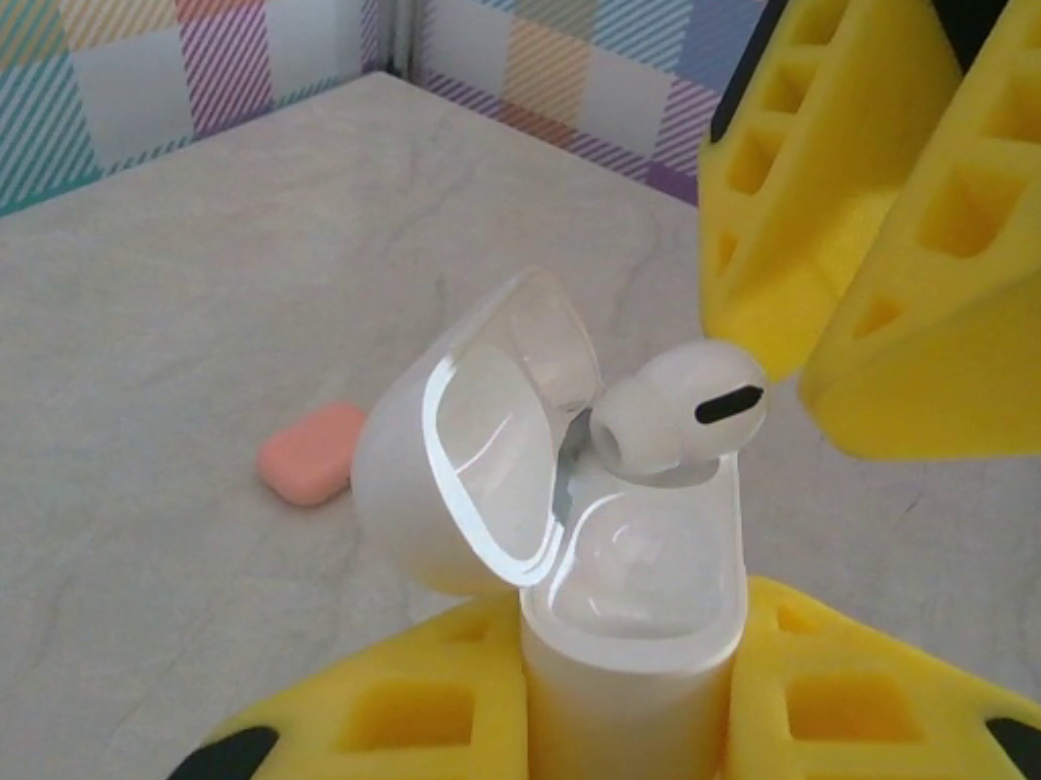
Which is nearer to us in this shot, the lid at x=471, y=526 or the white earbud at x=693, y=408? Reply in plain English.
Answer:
Between the lid at x=471, y=526 and the white earbud at x=693, y=408, the one more in the foreground is the lid.
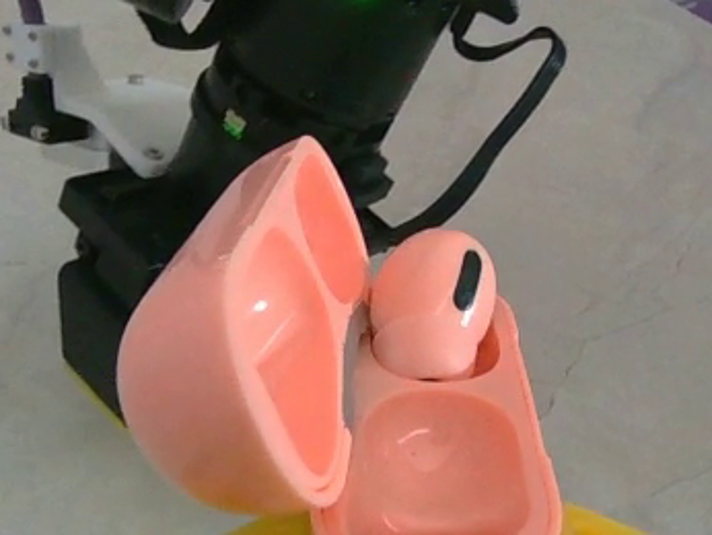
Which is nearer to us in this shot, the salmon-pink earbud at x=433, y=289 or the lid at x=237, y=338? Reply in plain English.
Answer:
Between the salmon-pink earbud at x=433, y=289 and the lid at x=237, y=338, the one more in the foreground is the lid.
